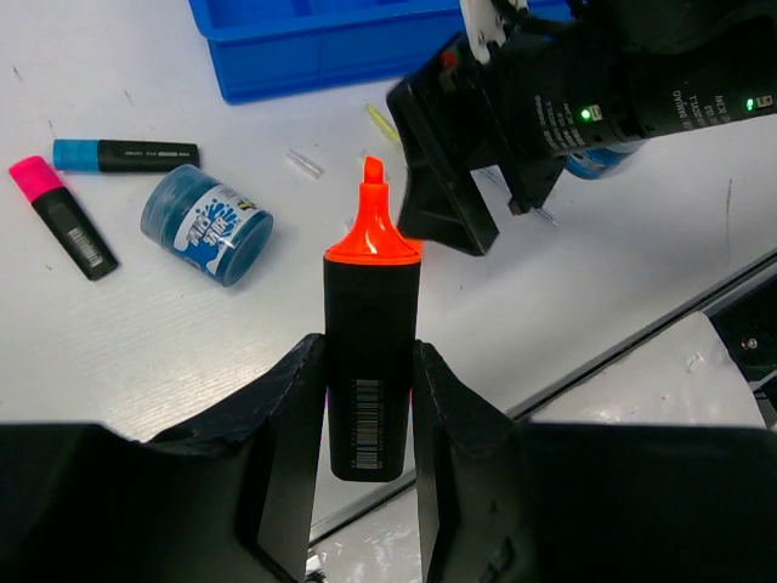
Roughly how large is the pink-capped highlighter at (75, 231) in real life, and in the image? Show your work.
Physical span ≈ 10.7 cm
Edge pixels: (22, 160), (107, 274)
Span in pixels = √((107 − 22)² + (274 − 160)²) = 142 px
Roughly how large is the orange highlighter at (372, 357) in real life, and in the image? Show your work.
Physical span ≈ 9.8 cm
Edge pixels: (372, 157), (372, 481)
Span in pixels = 481 − 157 = 324 px
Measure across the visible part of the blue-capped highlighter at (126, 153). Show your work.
Physical span ≈ 2.5 cm
Edge pixels: (126, 141), (126, 173)
Span in pixels = 173 − 141 = 32 px
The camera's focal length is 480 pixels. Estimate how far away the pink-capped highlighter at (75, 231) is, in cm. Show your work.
Depth = focal length × physical span / span in pixels = 480 × 10.7 / 142 = 36.2 cm
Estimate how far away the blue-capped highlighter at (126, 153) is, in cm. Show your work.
Depth = focal length × physical span / span in pixels = 480 × 2.5 / 32 = 37.5 cm
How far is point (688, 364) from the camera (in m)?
0.432
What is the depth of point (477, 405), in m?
0.092
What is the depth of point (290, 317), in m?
0.382
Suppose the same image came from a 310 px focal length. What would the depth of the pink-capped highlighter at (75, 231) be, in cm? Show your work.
Depth = focal length × physical span / span in pixels = 310 × 10.7 / 142 = 23.4 cm
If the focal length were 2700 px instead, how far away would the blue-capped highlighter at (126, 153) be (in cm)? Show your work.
Depth = focal length × physical span / span in pixels = 2700 × 2.5 / 32 = 210.9 cm
